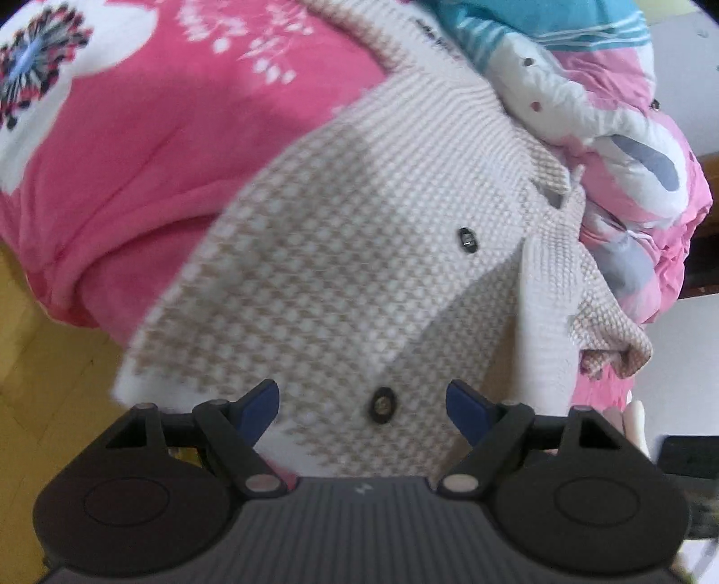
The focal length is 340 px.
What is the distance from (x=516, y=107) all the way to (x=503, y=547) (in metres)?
0.56

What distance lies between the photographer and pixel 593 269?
1.385 feet

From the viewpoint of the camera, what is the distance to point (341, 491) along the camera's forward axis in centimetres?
5.8

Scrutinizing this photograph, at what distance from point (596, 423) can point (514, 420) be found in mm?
26

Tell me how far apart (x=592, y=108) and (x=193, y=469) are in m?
0.59

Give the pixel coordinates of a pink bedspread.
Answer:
(180, 112)

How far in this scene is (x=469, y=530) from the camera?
0.05 metres

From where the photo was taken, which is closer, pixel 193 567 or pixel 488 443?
pixel 193 567

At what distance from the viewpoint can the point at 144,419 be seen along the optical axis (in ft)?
0.25

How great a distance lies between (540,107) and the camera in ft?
1.30

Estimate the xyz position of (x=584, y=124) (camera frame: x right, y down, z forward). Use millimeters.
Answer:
(339, -276, 371)

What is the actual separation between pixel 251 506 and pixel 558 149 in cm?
59.4

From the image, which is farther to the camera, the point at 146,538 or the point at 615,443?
the point at 615,443

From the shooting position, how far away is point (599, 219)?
490 millimetres

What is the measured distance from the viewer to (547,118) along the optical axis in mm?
402

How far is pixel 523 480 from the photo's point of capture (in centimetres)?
5.7

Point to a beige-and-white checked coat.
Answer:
(360,279)

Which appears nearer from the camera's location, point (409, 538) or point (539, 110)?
point (409, 538)

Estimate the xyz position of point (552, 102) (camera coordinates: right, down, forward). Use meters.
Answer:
(0.288, -0.307, 0.378)
